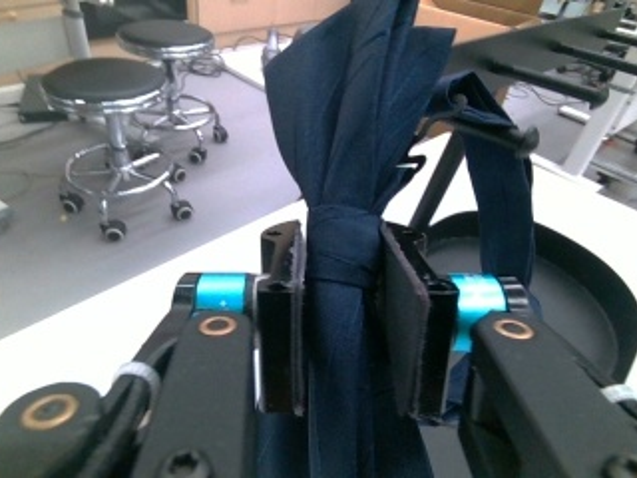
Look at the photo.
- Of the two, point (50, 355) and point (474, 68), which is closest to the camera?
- Point (474, 68)
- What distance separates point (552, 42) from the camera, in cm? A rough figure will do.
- Roughly 20 centimeters
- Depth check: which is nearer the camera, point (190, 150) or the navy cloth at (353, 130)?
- The navy cloth at (353, 130)
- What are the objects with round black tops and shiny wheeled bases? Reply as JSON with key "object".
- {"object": "stools"}
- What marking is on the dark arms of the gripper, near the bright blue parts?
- Copper-coloured rings
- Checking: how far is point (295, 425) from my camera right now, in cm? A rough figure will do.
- Roughly 9 centimeters
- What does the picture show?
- A robot gripper holds a piece of dark fabric above a white surface, with a round black pan and wheeled stools behind it.
